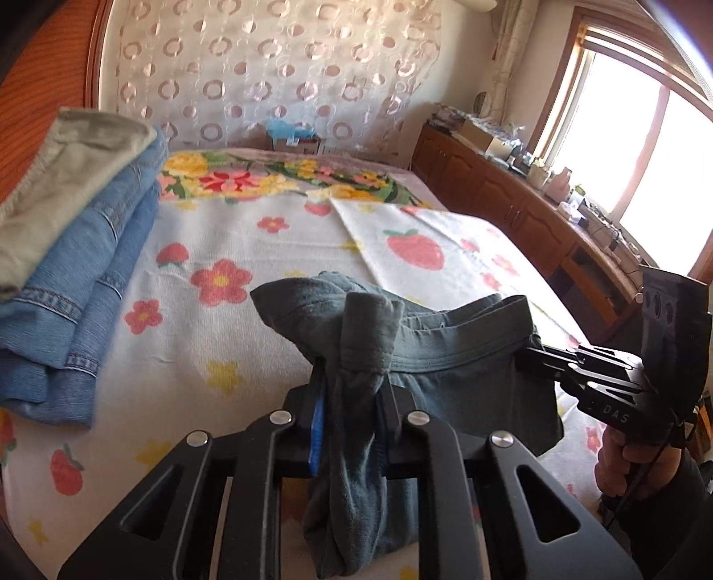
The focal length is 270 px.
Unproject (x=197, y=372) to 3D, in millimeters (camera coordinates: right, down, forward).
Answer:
(-99, 47, 155)

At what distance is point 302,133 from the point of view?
1.53m

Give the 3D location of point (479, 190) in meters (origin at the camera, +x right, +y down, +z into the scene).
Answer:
(0.787, -0.662, 1.439)

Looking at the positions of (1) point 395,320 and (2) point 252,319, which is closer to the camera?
(1) point 395,320

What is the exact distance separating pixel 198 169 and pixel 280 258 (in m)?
0.90

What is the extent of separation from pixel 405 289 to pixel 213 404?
0.20m

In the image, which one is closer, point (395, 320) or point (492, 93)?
point (395, 320)

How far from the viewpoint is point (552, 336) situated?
27.9 centimetres

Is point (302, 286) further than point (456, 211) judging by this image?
No

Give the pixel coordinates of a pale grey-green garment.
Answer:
[67, 178]

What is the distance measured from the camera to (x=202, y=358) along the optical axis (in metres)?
0.16

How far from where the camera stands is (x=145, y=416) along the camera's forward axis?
123 millimetres

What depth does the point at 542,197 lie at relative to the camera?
113.3cm

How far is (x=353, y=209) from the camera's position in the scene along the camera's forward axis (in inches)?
13.64

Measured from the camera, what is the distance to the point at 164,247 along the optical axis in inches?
8.63

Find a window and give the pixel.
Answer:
(632, 147)

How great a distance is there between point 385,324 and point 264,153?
1.24 metres

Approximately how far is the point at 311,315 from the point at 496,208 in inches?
62.68

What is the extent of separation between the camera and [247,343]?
0.18 metres
